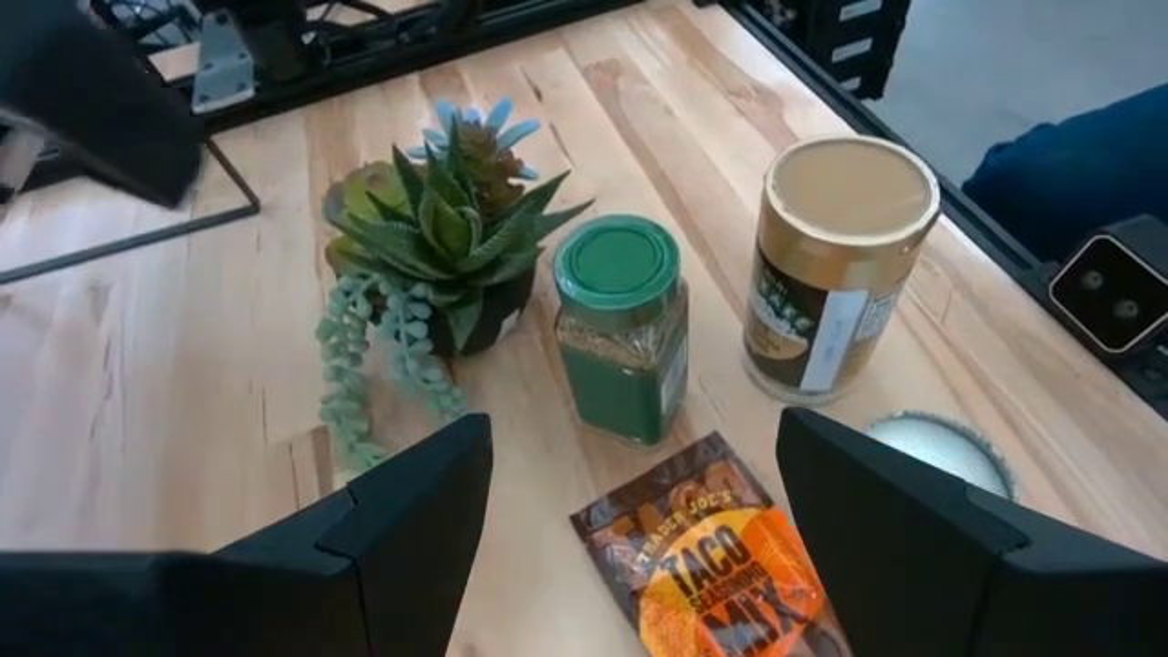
the tan-lidded gold jar span across (inches): 2
the tan-lidded gold jar longest dimension (inches): 5
farther one between the tan-lidded gold jar and the flat orange taco-mix packet: flat orange taco-mix packet
distance camera to the green potted succulent (inches): 10
